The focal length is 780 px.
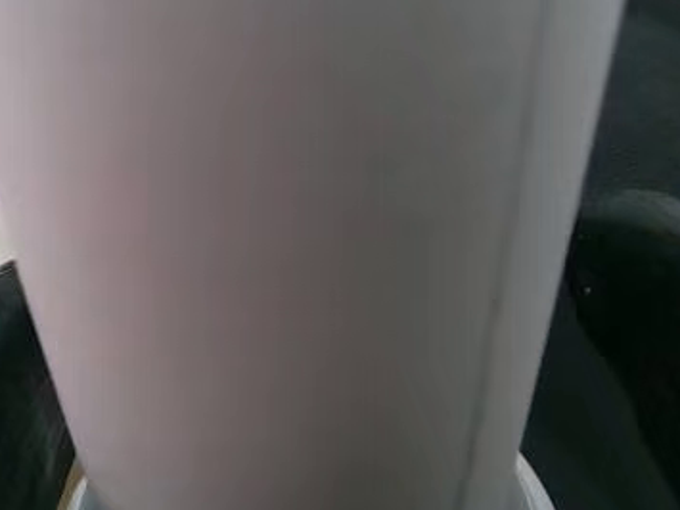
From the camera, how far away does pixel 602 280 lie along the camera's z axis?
0.084 m

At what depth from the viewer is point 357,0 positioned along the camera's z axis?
4.4 centimetres

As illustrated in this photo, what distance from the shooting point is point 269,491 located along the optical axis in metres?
0.062

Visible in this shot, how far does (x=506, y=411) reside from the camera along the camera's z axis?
68 millimetres

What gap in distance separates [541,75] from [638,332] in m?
0.039

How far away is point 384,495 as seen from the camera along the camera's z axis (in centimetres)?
6.3

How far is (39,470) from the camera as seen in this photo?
2.64 inches

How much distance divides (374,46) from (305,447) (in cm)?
3.0

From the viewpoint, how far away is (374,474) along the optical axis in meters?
0.062

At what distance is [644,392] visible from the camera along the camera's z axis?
0.077 m

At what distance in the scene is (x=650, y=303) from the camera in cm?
8.0

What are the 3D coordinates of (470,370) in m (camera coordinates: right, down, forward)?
(0.010, 0.009, 0.060)

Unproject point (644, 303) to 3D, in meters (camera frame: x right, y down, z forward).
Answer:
(0.030, 0.005, 0.080)

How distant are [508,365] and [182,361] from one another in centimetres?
2.6

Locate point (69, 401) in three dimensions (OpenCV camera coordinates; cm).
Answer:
(-2.3, 1.3, 6.6)
